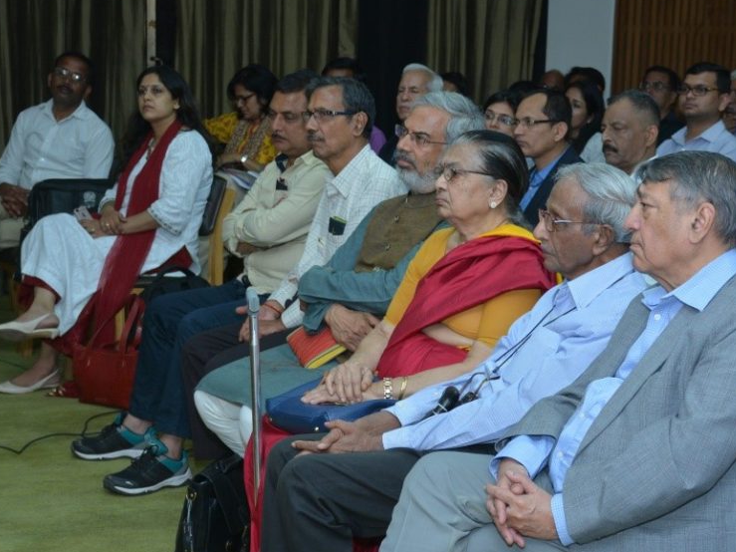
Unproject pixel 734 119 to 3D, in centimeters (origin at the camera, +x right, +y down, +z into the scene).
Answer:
(198, -85, 637)

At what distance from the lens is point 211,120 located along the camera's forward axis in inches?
276

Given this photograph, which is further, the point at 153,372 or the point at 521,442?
the point at 153,372

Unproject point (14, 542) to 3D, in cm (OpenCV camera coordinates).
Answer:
(-104, 78, 355)

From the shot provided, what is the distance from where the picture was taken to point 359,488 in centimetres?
255

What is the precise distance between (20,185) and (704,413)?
4986mm

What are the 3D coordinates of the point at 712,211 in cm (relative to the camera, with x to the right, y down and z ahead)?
(66, -12, 227)

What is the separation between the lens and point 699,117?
18.4 ft

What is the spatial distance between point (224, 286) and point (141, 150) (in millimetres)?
1037

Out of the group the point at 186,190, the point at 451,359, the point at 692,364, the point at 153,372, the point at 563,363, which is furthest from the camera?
the point at 186,190

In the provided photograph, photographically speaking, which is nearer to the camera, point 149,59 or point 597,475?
point 597,475

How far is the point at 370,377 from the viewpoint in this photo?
312 cm

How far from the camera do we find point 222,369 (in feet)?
11.7

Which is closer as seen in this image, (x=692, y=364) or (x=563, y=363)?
(x=692, y=364)

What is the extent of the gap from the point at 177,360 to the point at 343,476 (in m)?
1.65

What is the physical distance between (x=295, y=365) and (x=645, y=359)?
4.96 feet

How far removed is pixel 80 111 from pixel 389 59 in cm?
225

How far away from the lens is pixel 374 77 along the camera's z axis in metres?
7.73

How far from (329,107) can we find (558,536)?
84.2 inches

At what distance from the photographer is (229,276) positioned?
5.97 m

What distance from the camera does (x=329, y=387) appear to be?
10.1 ft

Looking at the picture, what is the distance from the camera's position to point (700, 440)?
2.09m

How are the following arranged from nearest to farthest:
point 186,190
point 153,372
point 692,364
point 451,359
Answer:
point 692,364 < point 451,359 < point 153,372 < point 186,190
